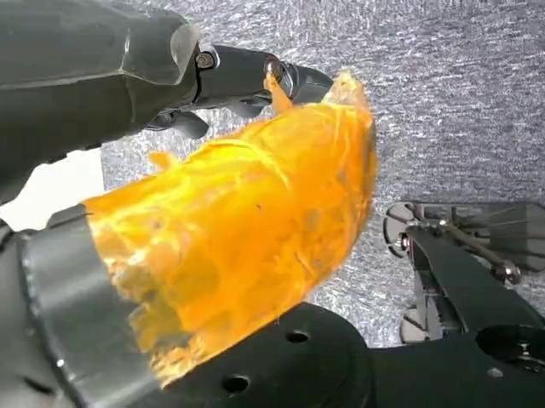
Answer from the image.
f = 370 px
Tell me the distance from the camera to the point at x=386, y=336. 66.4 centimetres.
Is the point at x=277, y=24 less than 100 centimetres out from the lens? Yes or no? Yes.
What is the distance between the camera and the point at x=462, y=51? 49.0 centimetres.
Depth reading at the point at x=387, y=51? 55.0 centimetres.
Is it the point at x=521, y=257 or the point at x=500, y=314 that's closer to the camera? The point at x=500, y=314.
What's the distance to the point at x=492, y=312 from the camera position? 23.9 centimetres.
